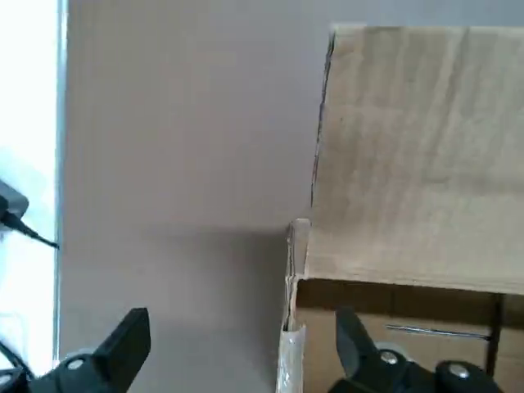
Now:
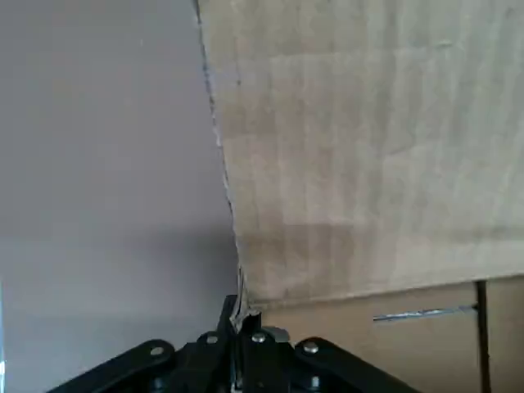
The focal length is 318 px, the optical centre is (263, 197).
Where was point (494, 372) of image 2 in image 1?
out of view
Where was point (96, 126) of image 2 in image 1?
[147, 175]
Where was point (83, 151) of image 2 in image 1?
[134, 196]
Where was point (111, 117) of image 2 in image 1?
[160, 168]
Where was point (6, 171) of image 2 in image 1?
[69, 210]
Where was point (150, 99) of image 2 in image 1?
[194, 154]
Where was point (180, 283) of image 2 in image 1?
[212, 318]
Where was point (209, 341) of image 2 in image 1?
on the gripper
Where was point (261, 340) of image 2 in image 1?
on the gripper
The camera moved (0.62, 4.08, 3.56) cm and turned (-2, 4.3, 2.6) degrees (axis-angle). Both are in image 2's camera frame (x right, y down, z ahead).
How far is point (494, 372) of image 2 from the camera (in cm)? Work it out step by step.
In image 1: out of view, so can't triangulate
Depth ≈ 25.8 cm
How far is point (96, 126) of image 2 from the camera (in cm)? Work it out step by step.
In image 1: (147, 175)
Lens distortion: small
Without the rotation = (147, 175) rotated by (2, -4.3, -2.6) degrees = (118, 169)
Parallax in y = 169 − 126 = 43 px
Pixels from centre = 169 − 197 = -28 px
Depth = (focal length × move down − pixels from centre × move ahead) / parallax = (318 × 4.08 − (-28) × 3.56) / 43 = (1297.44 − (-99.68)) / 43 = 1397.12 / 43 = 32.5 cm
